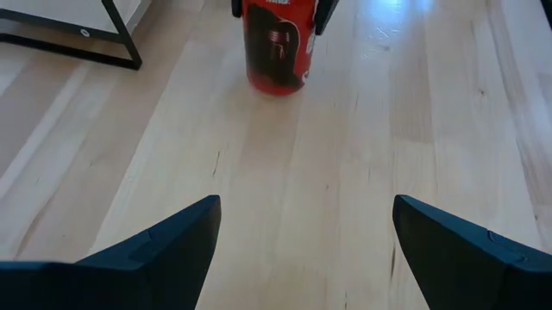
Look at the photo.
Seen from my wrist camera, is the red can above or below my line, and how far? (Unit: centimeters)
Estimate: 7.7 cm up.

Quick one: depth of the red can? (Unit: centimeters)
Maybe 21.0 cm.

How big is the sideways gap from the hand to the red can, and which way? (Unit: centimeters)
Looks like 0.8 cm left.

